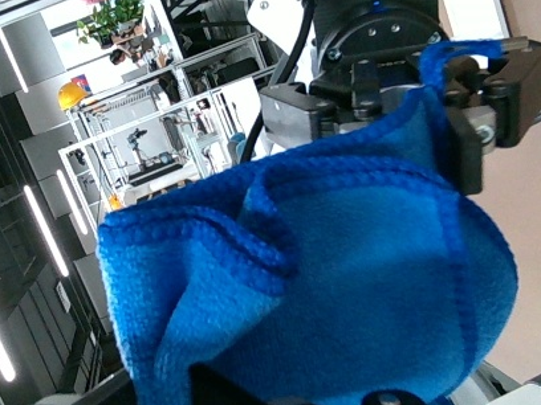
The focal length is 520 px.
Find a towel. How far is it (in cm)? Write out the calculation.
Pixel: (310, 286)
Endpoints: (126, 369), (475, 205)
Span in the image = √((475 − 126)² + (369 − 205)²) = 386 px
True span ≈ 10.0 cm
Distance from the camera = focal length × true span ÷ span in the image = 520 × 10.0 ÷ 386 = 13.5 cm
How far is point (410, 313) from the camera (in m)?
0.134
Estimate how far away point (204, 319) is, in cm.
11.6
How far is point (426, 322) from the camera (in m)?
0.135
